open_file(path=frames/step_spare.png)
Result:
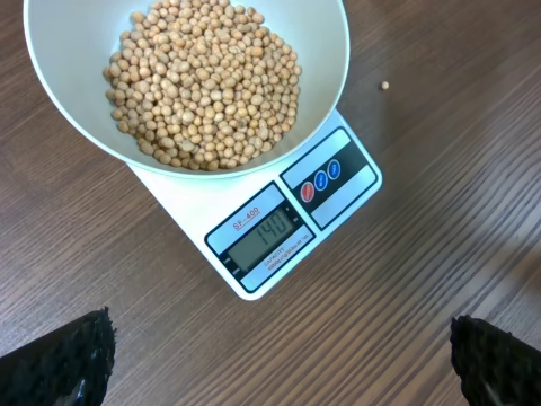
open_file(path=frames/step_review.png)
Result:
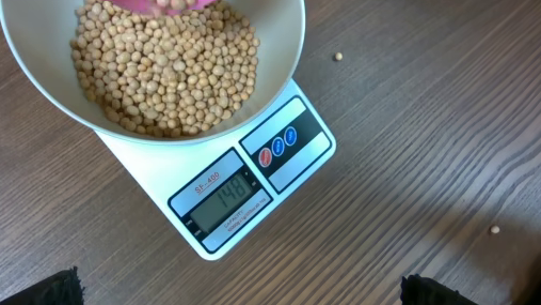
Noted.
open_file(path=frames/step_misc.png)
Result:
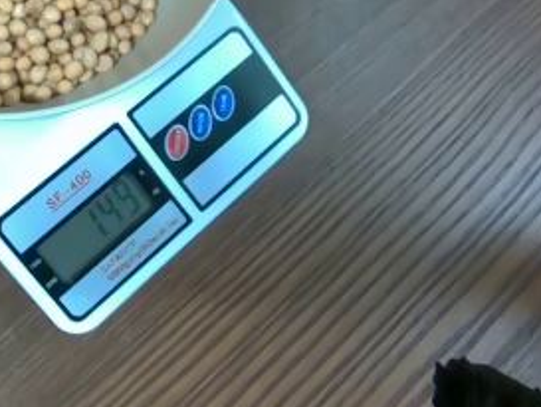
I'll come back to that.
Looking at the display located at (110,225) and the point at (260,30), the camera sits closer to the display located at (110,225).
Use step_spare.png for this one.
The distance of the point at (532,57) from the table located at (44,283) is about 488mm.
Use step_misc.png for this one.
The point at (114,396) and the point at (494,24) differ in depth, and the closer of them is the point at (114,396).
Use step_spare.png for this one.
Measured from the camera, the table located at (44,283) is 262mm away.
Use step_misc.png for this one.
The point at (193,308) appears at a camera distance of 299mm.
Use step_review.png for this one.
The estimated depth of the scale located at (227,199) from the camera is 271mm.
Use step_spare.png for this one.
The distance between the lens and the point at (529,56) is 361mm.
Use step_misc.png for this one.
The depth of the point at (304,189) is 325mm.
